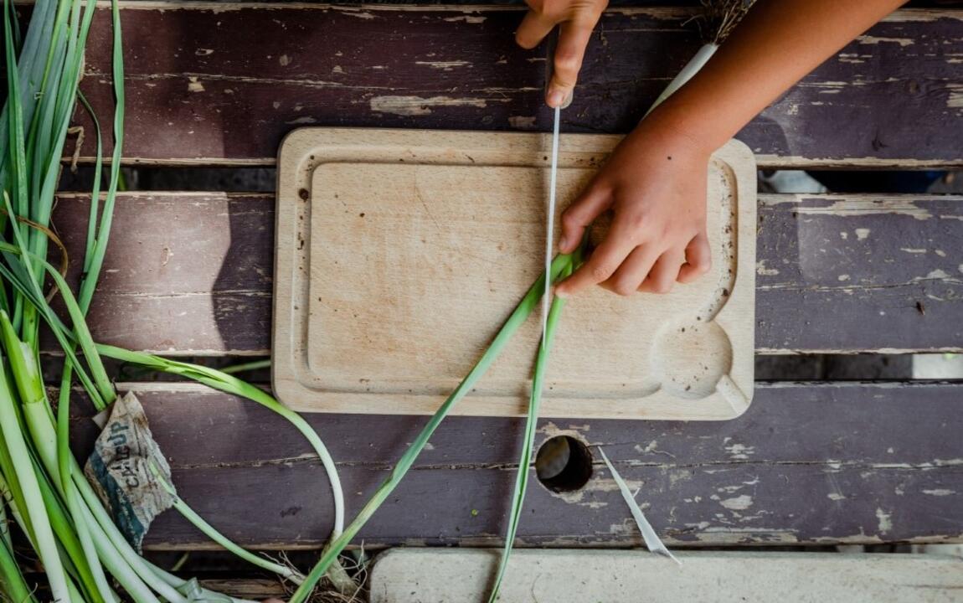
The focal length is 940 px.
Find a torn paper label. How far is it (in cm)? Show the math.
Location: (130, 471)
Edges: (121, 398), (140, 550)
Size in pixels = √((140 − 121)² + (550 − 398)²) = 153 px
Actual size ≈ 10.3 cm
Depth = focal length × actual size ÷ size in pixels = 940 × 10.3 ÷ 153 = 63.3 cm
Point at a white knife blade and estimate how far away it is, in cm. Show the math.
Location: (551, 223)
Edges: (543, 346), (557, 107)
Size in pixels = √((557 − 543)² + (346 − 107)²) = 239 px
Actual size ≈ 15.7 cm
Depth = focal length × actual size ÷ size in pixels = 940 × 15.7 ÷ 239 = 61.7 cm
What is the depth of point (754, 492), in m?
0.664
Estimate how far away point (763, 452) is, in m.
0.662
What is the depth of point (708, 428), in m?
0.660
